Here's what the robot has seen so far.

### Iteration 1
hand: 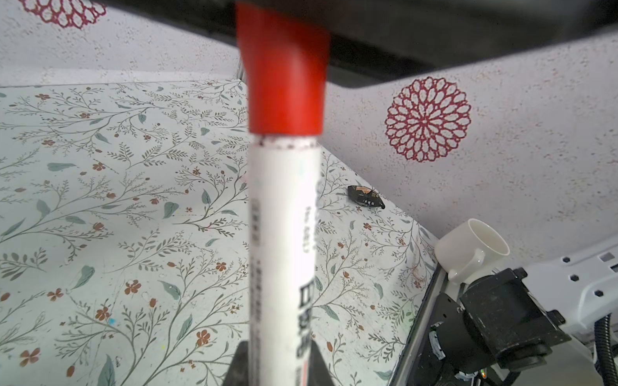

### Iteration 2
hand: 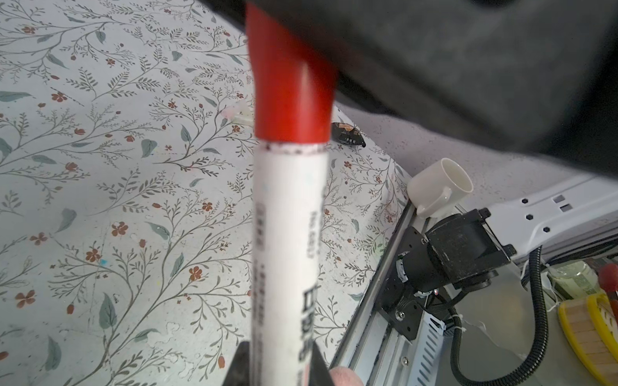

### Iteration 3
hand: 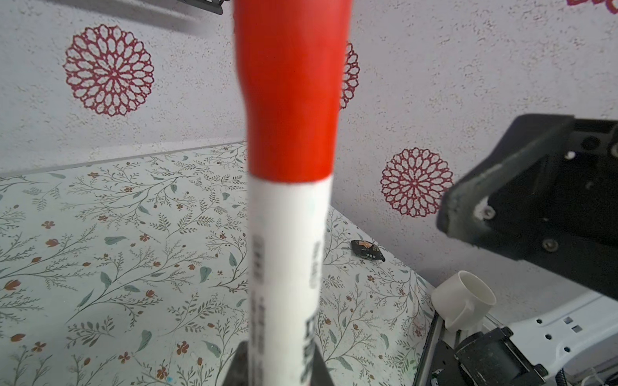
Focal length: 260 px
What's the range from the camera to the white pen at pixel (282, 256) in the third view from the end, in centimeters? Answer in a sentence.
The white pen at pixel (282, 256) in the third view from the end sits about 5.5 cm away.
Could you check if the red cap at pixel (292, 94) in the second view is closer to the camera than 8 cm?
yes
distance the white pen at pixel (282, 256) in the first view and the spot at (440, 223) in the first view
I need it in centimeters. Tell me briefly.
I get 67.8 cm.
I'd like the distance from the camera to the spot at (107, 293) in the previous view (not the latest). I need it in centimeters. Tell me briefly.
That's 23.5 cm.
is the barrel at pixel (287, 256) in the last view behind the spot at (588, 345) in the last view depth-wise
no
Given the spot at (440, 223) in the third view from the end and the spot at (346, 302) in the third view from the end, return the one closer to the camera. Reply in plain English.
Going with the spot at (346, 302) in the third view from the end.
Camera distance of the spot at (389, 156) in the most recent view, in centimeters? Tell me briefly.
73.2 cm from the camera.
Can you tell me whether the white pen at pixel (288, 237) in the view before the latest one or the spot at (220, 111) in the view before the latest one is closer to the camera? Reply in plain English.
The white pen at pixel (288, 237) in the view before the latest one, it seems.
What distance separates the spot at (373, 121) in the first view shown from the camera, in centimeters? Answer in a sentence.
The spot at (373, 121) in the first view shown sits about 68.3 cm away.
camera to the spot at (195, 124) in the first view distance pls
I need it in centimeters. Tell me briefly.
Close to 54.5 cm.
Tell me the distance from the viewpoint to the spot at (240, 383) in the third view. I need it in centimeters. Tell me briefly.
It's roughly 6.7 cm from the lens.
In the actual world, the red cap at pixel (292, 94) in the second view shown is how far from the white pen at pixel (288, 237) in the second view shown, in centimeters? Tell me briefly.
Looks like 2.6 cm.
